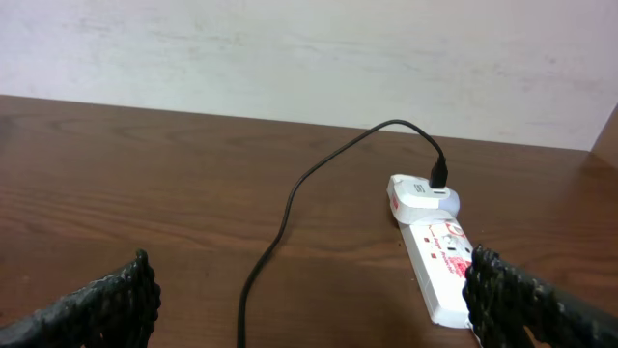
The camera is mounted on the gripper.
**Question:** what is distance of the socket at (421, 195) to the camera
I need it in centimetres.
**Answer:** I'd say 33.8 centimetres.

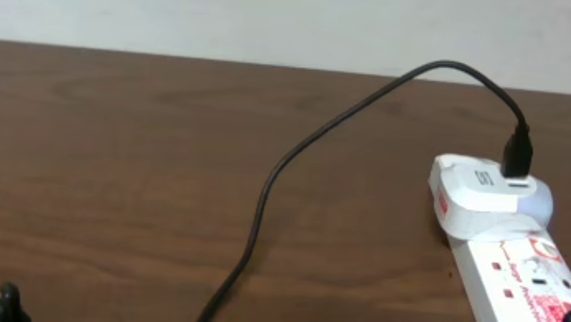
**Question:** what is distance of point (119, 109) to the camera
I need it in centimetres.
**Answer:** I'd say 49.9 centimetres.

